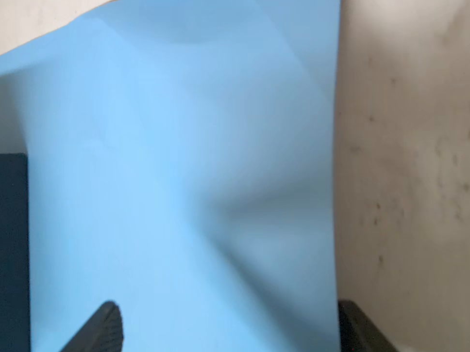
Lining up the fingers on the paper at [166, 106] means moving them 2.5 cm to the left and 3.2 cm up.
Ignoring sideways offset, the paper is ahead of the fingertips along the gripper's axis by 7.3 cm.
